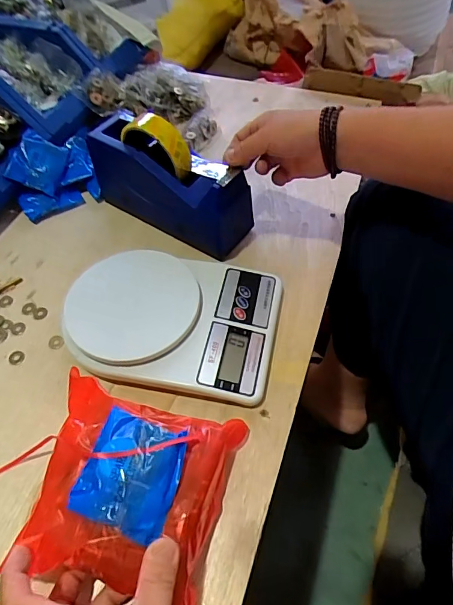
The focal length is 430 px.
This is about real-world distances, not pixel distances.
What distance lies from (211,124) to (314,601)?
2.358 feet

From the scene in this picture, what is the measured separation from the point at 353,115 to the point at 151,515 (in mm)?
374

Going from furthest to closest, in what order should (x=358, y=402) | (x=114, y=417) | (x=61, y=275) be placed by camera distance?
(x=358, y=402) → (x=61, y=275) → (x=114, y=417)

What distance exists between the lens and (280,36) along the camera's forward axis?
3.767 ft

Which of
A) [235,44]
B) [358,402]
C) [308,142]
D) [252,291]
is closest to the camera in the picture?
[308,142]

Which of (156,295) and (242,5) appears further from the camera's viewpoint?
(242,5)

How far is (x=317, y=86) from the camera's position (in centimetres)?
69.8

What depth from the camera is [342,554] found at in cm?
67.4

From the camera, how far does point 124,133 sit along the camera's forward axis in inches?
18.76

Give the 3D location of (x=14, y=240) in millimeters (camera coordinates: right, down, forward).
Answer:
(-266, -77, 537)

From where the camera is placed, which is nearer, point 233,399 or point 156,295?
point 233,399

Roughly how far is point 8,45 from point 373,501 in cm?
92.3

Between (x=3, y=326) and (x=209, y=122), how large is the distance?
0.402 meters

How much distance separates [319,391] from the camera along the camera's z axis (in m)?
0.739

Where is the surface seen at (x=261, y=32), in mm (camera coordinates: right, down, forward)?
(98, -767, 1217)

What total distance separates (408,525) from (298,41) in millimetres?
1106

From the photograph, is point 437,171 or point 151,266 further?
point 151,266

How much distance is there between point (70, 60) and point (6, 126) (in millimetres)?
167

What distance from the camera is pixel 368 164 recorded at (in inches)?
15.83

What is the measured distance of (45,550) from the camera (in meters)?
0.294

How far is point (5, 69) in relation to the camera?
61.3cm

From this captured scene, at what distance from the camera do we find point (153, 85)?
0.667m

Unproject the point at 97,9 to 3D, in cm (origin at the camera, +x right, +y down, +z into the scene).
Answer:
(-21.6, -48.9, 71.4)
